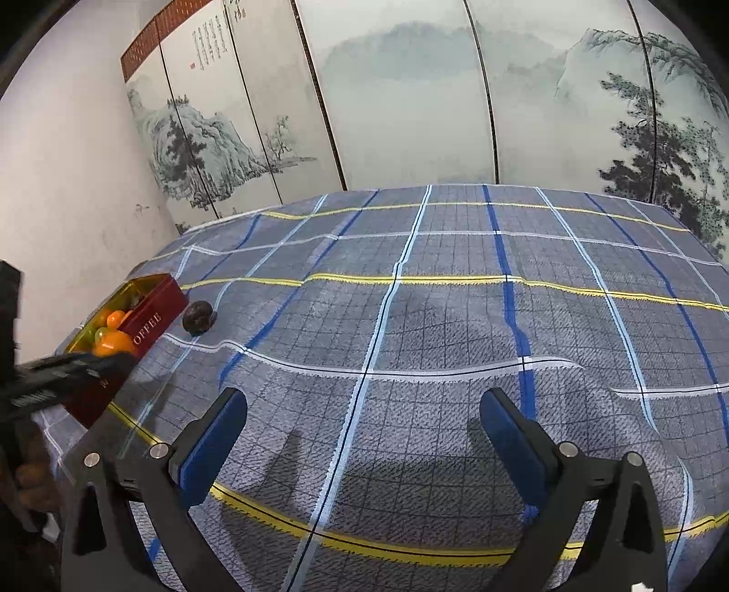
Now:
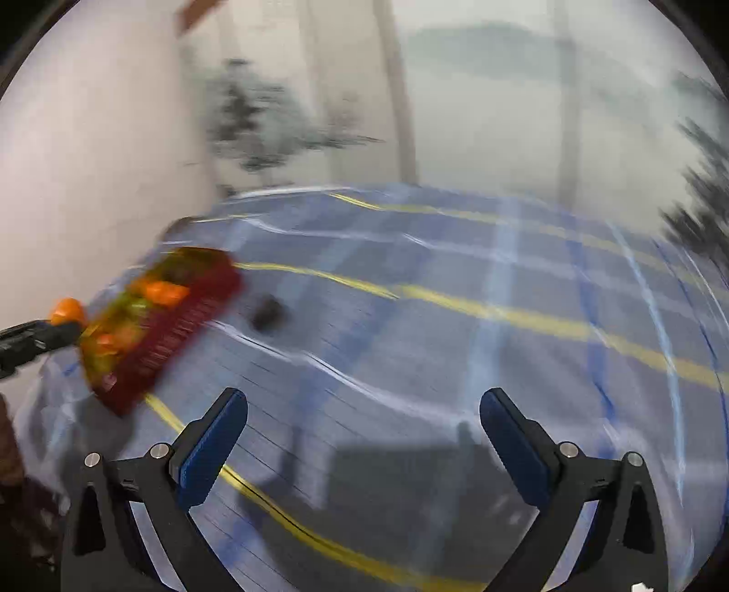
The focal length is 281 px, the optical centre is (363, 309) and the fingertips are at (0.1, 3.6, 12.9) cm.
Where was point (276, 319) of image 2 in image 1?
[203, 318]
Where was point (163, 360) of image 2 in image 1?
[121, 373]
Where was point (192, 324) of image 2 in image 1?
[142, 339]
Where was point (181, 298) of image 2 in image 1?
[133, 320]
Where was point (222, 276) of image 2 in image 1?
[166, 296]
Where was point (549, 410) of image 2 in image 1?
[457, 355]
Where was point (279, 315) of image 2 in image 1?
[205, 315]
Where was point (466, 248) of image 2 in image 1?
[379, 231]
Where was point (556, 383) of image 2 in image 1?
[465, 328]
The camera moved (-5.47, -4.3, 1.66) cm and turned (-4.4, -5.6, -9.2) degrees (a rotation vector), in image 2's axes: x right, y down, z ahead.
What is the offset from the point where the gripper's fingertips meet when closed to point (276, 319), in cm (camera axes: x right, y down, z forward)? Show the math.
Same point in image 1: (203, 318)
Lens distortion: large, but it mostly cancels out here
Corrected for the turn = (203, 318) rotated by (4.4, 5.6, 9.2) degrees = (239, 274)
Parallax in y = 274 - 319 = -45 px
Pixels from centre = 274 - 309 = -35 px
Depth = (focal length × move down - pixels from centre × move ahead) / parallax = (281 × (-4.3) - (-35) × 1.66) / (-45) = (-1208.3 - (-58.1)) / (-45) = -1150.2 / (-45) = 25.6 cm
Right of the camera ≈ -8.2 cm
Down from the camera ≈ 0.9 cm
Offset = (right, down, depth) - fingertips = (-8.2, 0.9, 25.6) - (0.1, 3.6, 12.9) = (-8.3, -2.7, 12.7) cm
Between the fingers? no
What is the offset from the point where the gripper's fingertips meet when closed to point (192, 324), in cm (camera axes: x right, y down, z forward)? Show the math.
Same point in image 1: (142, 339)
Lens distortion: too large to triangulate
Estimated depth ≈ 26.5 cm
Right of the camera ≈ -18.7 cm
Down from the camera ≈ 1.7 cm
Offset = (right, down, depth) - fingertips = (-18.7, 1.7, 26.5) - (0.1, 3.6, 12.9) = (-18.8, -1.9, 13.6) cm
Between the fingers? no
